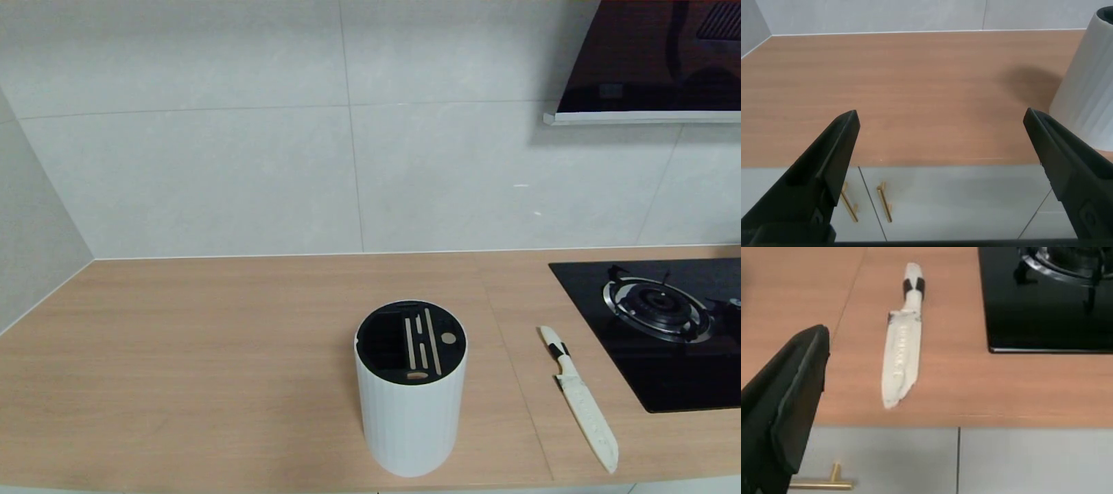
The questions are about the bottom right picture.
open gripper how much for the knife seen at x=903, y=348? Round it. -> 4 centimetres.
